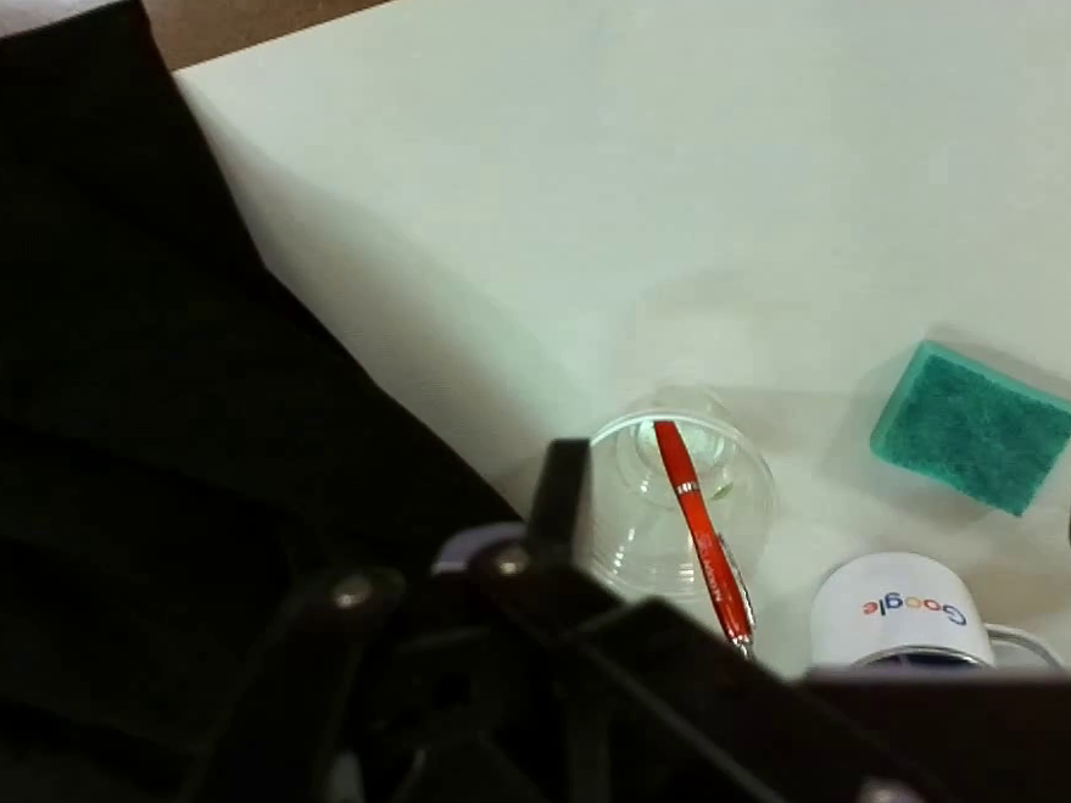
**With y measured upward from the image's bottom edge, which of the white mug or the green sponge comes first when sorting by y ascending?**
The white mug

**If you slide a sheet of paper down over the printed photo from its top edge, which of the green sponge or the white mug gets hidden first?**
The green sponge

**Starting from the middle of the photo, should the arm slide right or left to touch the green sponge?**
Right

